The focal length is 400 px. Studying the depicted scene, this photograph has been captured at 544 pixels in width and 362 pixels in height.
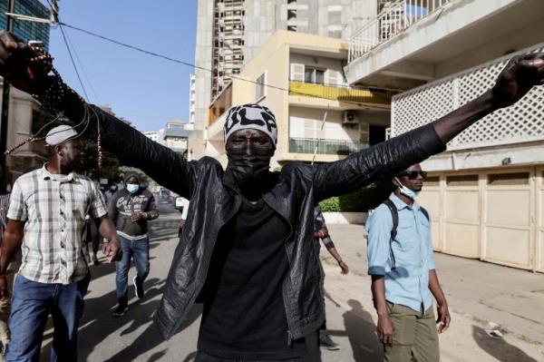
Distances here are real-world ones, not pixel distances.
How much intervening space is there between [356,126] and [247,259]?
77.5ft

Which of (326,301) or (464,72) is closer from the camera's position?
(326,301)

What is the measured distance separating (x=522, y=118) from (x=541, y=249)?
2791 mm

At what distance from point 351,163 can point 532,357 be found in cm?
361

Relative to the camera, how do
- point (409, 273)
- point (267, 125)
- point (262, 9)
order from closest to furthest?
point (267, 125)
point (409, 273)
point (262, 9)

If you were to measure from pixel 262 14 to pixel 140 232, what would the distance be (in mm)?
43676

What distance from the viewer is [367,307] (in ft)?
19.8

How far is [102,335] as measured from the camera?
4598 mm

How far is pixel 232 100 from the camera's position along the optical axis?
1152 inches

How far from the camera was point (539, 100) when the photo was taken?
8297mm

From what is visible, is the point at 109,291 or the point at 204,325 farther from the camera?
the point at 109,291

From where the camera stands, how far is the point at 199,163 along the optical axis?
1.91 meters

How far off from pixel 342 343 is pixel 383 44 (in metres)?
10.8

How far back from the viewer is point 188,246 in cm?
180

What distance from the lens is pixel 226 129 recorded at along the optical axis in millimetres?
1977

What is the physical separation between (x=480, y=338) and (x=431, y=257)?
2.23m

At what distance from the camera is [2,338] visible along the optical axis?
3830 mm

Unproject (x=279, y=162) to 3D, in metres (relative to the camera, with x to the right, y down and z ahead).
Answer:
(0.45, -1.06, 23.61)

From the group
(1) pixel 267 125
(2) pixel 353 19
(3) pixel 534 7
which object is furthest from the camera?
(2) pixel 353 19

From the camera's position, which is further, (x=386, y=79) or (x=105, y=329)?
(x=386, y=79)

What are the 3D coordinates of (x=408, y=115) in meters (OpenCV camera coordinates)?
(4.17, -2.00, 12.33)

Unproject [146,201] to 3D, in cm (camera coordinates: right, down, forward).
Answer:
(-188, 31, 603)

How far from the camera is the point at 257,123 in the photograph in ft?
6.13
